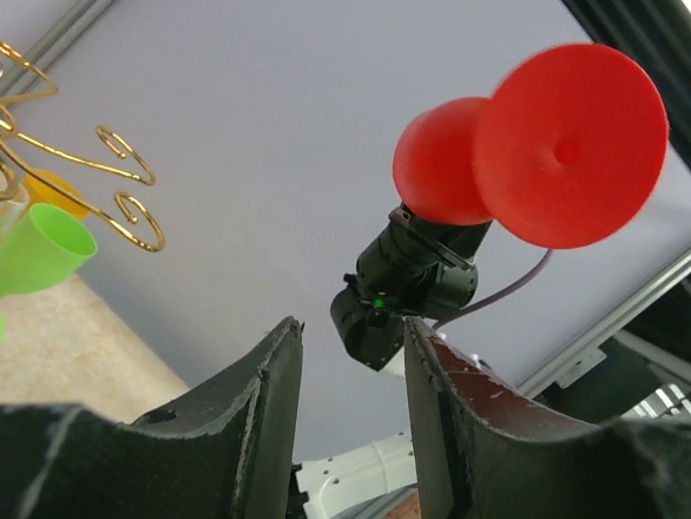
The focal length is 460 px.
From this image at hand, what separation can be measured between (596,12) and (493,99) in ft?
9.960

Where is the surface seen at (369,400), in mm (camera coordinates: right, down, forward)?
(47, 273, 888)

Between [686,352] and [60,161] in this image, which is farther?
[686,352]

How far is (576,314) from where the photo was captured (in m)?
0.859

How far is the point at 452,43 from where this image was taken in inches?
31.01

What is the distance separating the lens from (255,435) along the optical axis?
3.09 inches

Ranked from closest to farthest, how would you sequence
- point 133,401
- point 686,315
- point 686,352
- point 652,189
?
1. point 652,189
2. point 133,401
3. point 686,315
4. point 686,352

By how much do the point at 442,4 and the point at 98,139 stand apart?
2.117ft

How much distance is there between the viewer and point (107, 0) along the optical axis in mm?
777

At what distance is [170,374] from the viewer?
81.1 cm

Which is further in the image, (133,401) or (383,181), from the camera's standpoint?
(383,181)

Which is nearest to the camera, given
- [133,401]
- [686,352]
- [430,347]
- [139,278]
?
[430,347]

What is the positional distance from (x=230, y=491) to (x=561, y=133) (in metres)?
0.165

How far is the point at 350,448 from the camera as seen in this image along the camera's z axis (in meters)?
0.901

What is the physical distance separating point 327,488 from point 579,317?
58.1 centimetres

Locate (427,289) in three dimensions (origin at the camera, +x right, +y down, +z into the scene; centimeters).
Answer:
(8.1, 3.0, 45.6)

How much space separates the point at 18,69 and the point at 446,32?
2.396 ft

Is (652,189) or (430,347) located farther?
(652,189)

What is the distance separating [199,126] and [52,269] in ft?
1.290

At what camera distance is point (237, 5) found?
788 millimetres

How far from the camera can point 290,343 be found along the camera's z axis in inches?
4.66

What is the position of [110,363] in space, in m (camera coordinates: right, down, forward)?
(-0.360, 0.160, 0.701)

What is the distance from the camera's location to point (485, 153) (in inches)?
6.82
